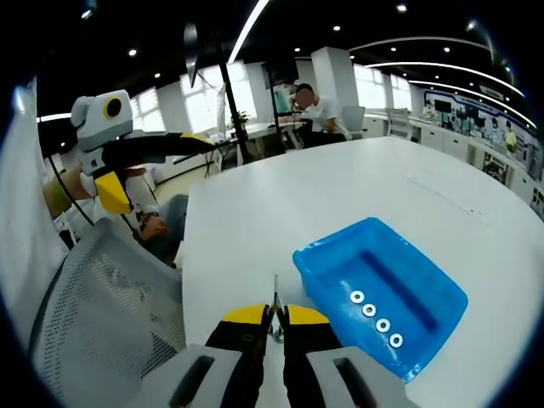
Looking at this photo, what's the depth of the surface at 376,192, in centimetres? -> Roughly 35.6 centimetres from the viewpoint.
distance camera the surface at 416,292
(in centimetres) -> Its depth is about 14.2 centimetres.
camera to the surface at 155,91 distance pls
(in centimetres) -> Around 267.6 centimetres.
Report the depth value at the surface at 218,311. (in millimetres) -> 191 millimetres or so.
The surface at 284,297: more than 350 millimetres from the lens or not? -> No
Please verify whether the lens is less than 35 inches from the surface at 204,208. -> Yes
